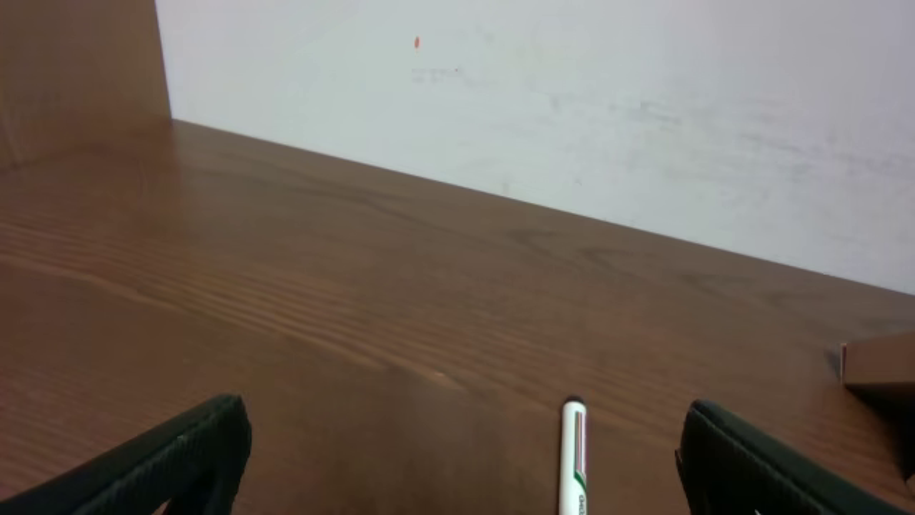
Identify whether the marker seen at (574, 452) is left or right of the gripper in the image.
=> right
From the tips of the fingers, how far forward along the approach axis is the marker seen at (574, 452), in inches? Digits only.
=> 5.1
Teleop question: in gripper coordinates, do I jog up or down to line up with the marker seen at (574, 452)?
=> down
